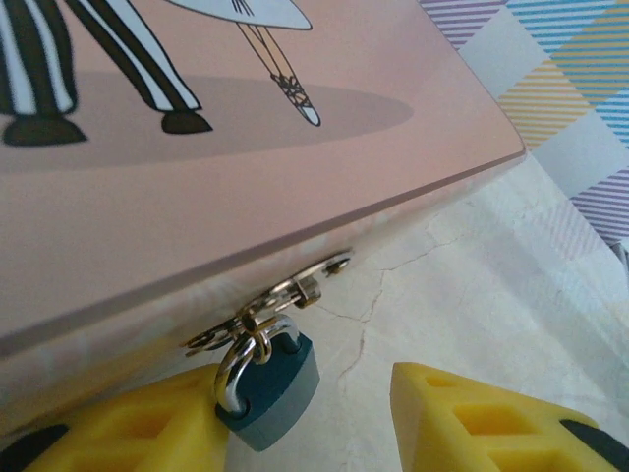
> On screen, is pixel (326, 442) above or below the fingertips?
Below
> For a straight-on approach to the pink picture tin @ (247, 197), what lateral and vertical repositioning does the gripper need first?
Left by 0.4 inches / up by 2.1 inches
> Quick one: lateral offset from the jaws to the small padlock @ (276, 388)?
Left by 0.3 inches
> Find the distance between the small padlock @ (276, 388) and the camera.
3.1 inches
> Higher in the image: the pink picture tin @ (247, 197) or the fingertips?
The pink picture tin @ (247, 197)
